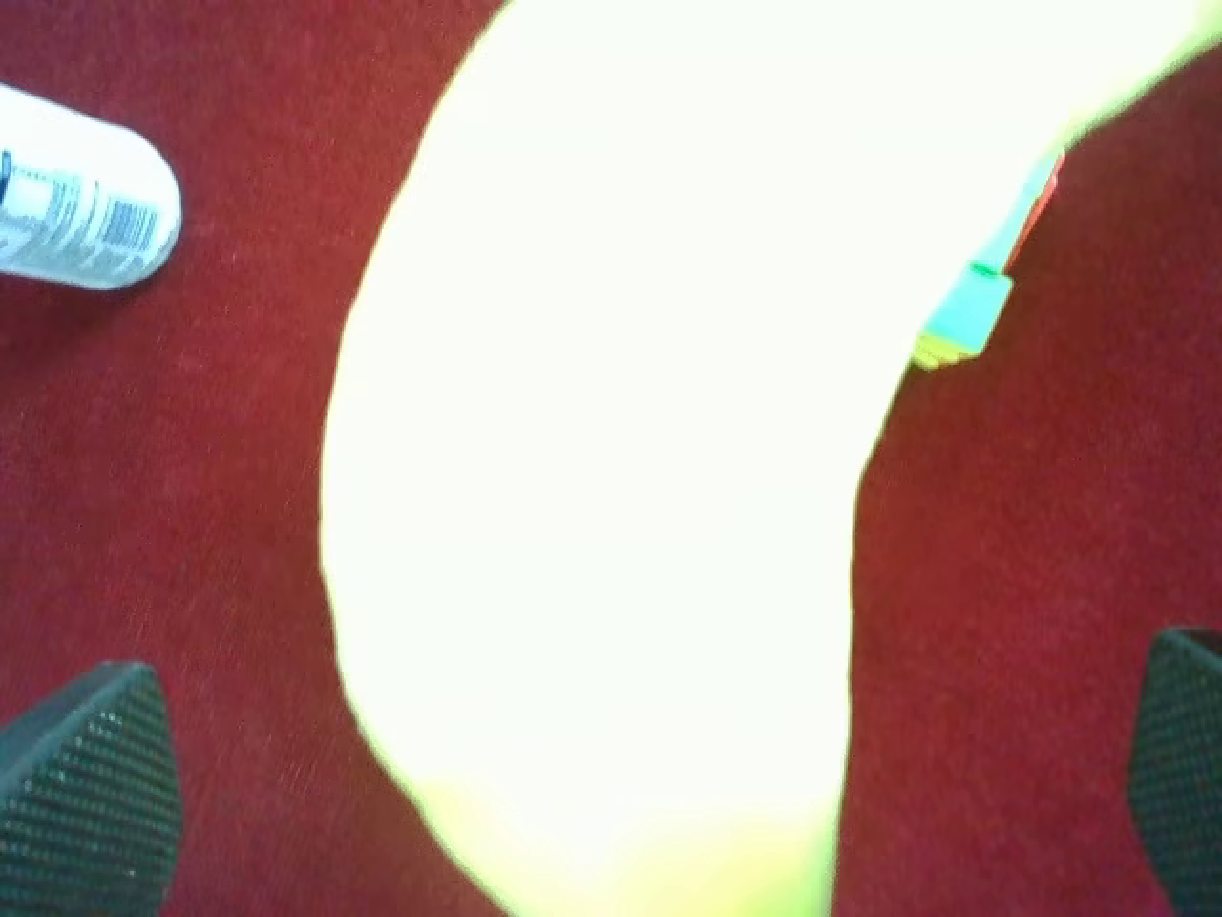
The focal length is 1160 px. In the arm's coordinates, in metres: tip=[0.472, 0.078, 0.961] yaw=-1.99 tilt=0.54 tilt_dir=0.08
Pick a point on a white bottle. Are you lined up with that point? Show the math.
White bottle: pixel (90, 201)
Spot straight below the gripper: (846, 593)
Gap right in the picture ≈ -0.194 m
Gap up in the picture ≈ 0.115 m
Picture right, in the arm's axes = (cos(yaw), sin(yaw)) = (cos(-1.99), sin(-1.99)) = (-0.407, -0.913)
Picture up, in the arm's axes = (-sin(yaw), cos(yaw)) = (0.913, -0.407)
Move = gap right * picture right + gap up * picture up = -0.194 * (-0.407, -0.913) + 0.115 * (0.913, -0.407) = (0.184, 0.130) m
Goal = tip + move = (0.472, 0.078) + (0.184, 0.130) = (0.656, 0.208) m
Distance to move = sqrt(0.184^2 + 0.130^2) = 0.225 m
Lined up (within 0.02 m)? 0.225 >= 0.02, so no
